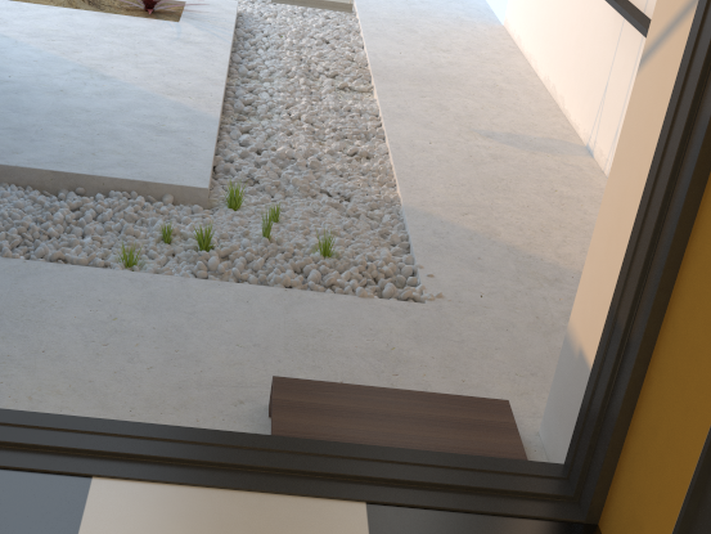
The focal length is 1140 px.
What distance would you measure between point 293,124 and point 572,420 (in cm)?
305

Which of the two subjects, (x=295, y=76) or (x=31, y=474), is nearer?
(x=31, y=474)

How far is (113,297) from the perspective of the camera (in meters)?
3.77

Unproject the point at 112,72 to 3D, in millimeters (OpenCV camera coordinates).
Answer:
(-1240, -987, 5811)

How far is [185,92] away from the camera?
5700 mm

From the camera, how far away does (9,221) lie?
4.16 meters

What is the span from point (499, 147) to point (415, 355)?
2.35 m

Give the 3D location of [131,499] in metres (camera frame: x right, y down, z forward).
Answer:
(-0.52, 0.55, 2.62)

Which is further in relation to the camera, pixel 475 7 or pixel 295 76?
pixel 475 7

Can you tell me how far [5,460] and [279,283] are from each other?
5.10 feet

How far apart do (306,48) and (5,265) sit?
360cm

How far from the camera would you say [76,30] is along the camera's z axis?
642cm

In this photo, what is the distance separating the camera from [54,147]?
4.76 m

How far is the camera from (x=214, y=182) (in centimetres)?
489

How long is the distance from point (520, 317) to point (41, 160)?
2034 mm

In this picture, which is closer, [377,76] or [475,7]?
[377,76]

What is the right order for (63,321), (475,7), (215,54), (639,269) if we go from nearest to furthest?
1. (639,269)
2. (63,321)
3. (215,54)
4. (475,7)

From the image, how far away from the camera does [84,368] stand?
3347mm

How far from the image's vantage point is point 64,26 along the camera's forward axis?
21.2 ft

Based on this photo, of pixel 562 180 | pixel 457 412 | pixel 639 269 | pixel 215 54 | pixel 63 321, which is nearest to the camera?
pixel 639 269

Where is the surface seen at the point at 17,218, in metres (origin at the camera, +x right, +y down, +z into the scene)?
(-1.26, -0.18, 4.22)

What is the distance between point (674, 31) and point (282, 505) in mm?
1452

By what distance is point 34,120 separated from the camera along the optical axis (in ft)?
16.5
